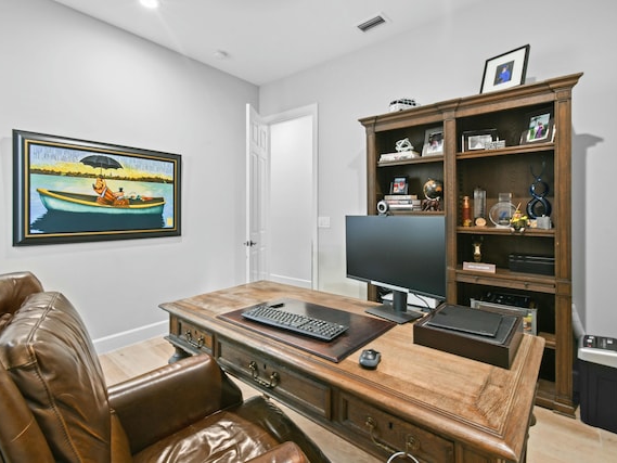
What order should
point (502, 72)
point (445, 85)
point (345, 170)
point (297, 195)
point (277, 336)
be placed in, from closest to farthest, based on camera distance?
point (277, 336), point (502, 72), point (445, 85), point (345, 170), point (297, 195)

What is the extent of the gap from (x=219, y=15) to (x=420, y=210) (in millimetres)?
2227

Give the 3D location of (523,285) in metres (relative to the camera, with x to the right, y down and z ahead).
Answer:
(1.35, 0.34, 2.18)

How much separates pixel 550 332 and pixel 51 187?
372cm

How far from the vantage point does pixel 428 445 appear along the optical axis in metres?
0.87

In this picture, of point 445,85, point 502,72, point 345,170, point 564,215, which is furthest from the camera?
point 345,170

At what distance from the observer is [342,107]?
3.44m

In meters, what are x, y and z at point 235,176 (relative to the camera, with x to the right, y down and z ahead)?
(-0.84, -0.64, 3.89)

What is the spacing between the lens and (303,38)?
3.08 meters

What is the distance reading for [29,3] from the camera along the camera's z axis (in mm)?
2392

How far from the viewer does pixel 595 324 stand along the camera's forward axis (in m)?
2.25

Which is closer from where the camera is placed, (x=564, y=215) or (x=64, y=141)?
(x=564, y=215)

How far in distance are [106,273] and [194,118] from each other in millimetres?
1737

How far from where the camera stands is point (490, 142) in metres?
2.39

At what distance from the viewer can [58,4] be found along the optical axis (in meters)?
2.52

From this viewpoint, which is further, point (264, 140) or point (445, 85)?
point (264, 140)

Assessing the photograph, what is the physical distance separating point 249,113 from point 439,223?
2409 mm

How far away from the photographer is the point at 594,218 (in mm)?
2241

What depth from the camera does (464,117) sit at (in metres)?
2.44

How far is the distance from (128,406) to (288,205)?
12.6 ft

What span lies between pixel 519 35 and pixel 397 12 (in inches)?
35.6

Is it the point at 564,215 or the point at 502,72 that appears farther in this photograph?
the point at 502,72

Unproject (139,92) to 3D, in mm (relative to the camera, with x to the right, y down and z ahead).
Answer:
(-1536, -1258, 3023)
